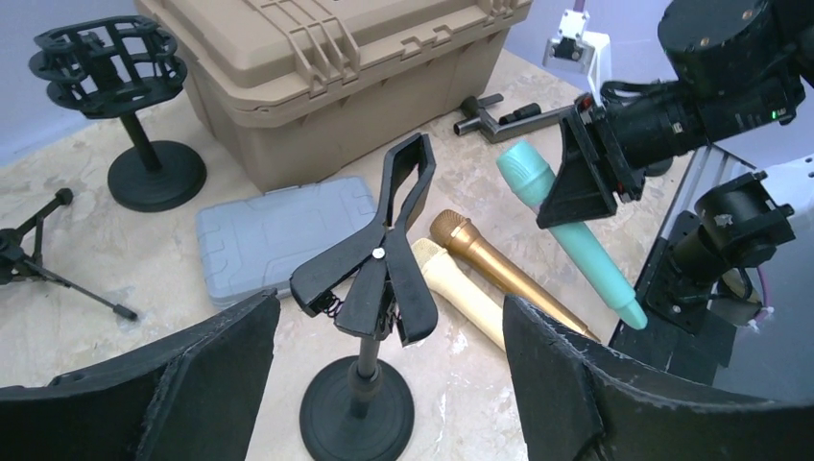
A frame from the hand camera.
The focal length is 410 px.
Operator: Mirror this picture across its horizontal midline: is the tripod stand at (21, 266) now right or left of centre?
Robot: Left
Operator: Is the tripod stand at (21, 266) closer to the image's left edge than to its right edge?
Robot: Yes
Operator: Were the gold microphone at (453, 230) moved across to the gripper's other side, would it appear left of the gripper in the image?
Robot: Yes
